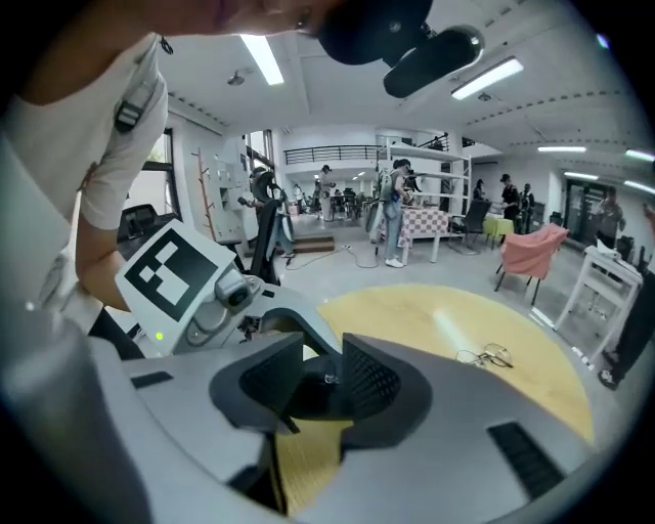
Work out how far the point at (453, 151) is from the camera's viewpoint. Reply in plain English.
2.6 m from the camera.
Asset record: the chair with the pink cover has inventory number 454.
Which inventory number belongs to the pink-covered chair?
Number 454
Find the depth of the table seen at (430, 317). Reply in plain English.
I'd estimate 0.3 m.
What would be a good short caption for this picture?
Gripper over a round table in a busy workspace
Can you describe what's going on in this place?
This is a large, bright indoor space with white walls, ceiling lights and a railed upper level at the back. Several people are standing around among tables, chairs and equipment. In the foreground, a grey gripper with black jaws is held over a round, pale wooden tabletop.
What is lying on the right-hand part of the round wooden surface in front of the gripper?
It looks like a pair of eyeglasses.
